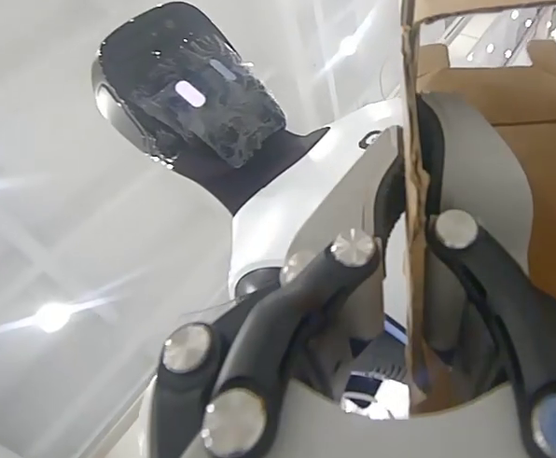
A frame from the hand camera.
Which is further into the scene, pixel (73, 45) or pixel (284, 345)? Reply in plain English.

The more distant is pixel (73, 45).

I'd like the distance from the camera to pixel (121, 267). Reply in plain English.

Roughly 14 feet.

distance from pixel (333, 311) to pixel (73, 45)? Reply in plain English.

Roughly 13 feet in a straight line.

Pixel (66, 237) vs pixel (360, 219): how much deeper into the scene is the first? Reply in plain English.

Roughly 13 feet farther from the camera.

